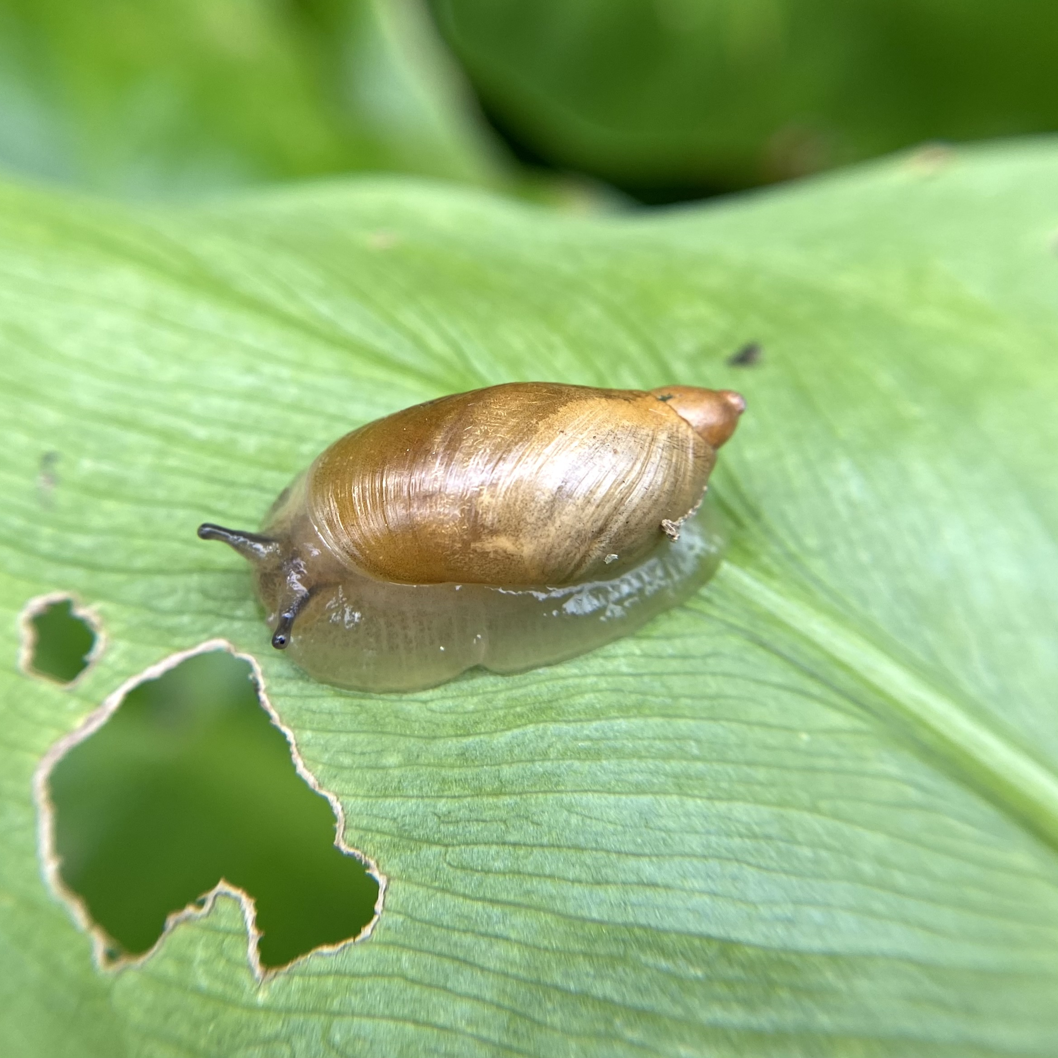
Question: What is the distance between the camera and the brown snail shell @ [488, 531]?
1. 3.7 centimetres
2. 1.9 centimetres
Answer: 1

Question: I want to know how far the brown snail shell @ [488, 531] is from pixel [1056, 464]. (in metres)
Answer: 0.018 metres

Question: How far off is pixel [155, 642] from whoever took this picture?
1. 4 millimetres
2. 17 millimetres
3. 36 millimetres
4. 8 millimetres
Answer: 3

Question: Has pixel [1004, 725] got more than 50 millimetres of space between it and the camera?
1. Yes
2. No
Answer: 2

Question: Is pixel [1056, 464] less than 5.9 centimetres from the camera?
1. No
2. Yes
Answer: 2

